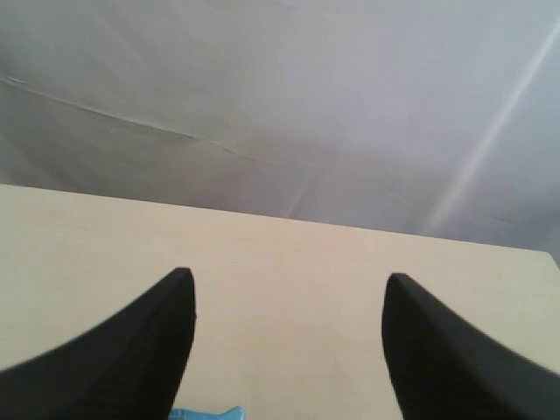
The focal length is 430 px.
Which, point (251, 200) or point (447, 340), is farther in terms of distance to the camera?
point (251, 200)

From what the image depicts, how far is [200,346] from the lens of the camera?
1.358 feet

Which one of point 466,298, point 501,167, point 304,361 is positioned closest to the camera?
point 304,361

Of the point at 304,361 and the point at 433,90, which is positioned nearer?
the point at 304,361

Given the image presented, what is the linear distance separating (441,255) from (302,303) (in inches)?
9.60

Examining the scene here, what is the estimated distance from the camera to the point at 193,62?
2.206ft

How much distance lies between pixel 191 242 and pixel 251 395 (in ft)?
0.596

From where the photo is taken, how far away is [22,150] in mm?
758

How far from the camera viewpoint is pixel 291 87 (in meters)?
0.711

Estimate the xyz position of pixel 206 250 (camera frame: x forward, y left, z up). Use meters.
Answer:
(0.498, 0.085, -0.066)

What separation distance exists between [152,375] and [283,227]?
0.479 metres

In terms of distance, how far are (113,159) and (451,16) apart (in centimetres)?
60.6

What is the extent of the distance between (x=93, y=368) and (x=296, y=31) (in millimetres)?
646

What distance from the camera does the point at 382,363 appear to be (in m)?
0.454

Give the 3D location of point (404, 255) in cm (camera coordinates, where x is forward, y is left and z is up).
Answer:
(58.9, -17.0, -8.5)

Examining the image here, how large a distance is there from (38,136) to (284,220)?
1.533 feet

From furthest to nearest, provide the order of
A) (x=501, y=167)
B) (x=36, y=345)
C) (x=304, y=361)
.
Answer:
(x=501, y=167)
(x=304, y=361)
(x=36, y=345)

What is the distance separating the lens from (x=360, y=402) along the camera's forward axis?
16.38 inches

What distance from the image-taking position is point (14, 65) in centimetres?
65.7

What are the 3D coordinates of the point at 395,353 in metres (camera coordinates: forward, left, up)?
(0.109, -0.029, -0.040)

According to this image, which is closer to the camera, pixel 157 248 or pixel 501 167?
pixel 157 248

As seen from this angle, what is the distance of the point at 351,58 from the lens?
26.96 inches

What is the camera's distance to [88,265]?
17.17 inches
